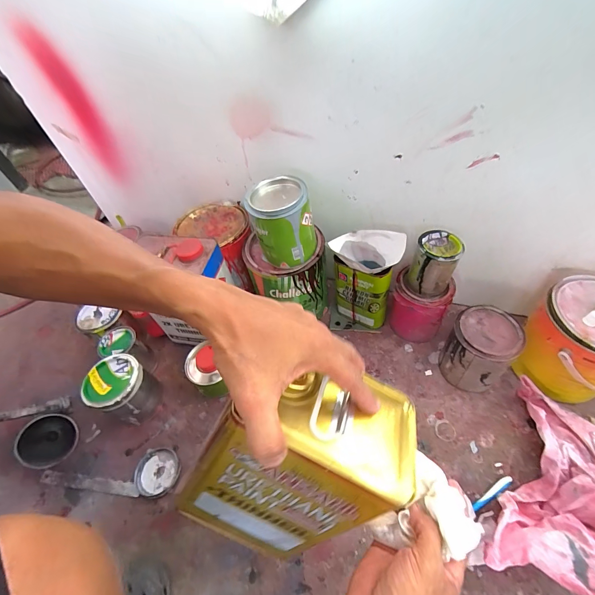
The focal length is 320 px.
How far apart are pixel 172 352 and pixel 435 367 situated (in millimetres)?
584

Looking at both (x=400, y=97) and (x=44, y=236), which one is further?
(x=400, y=97)

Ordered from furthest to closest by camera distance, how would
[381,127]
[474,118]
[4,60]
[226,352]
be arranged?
1. [4,60]
2. [381,127]
3. [474,118]
4. [226,352]

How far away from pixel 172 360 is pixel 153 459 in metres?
0.210

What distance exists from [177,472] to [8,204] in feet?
1.681

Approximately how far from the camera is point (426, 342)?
679mm

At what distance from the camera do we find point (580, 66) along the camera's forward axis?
376 mm

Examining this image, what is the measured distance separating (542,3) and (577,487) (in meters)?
0.616

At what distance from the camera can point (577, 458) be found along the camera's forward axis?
48.7cm

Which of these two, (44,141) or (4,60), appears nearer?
(4,60)

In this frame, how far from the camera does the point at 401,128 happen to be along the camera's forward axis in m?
0.488

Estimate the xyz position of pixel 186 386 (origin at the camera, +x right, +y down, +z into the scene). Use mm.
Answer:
(-236, 190, 687)

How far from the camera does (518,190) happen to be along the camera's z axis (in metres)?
0.498

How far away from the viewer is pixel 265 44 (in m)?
0.508

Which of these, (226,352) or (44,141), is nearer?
(226,352)

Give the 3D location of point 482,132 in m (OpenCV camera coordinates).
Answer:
(0.269, -0.239, 0.450)

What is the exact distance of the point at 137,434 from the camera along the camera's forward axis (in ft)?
2.111

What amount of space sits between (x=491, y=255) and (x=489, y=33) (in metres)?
0.361

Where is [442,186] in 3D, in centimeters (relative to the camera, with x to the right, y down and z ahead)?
(25.0, -19.0, 53.5)

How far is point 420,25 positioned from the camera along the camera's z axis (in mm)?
383

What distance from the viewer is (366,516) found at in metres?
0.275

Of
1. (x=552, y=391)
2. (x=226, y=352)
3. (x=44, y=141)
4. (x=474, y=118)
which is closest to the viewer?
(x=226, y=352)

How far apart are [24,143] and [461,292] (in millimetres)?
2091
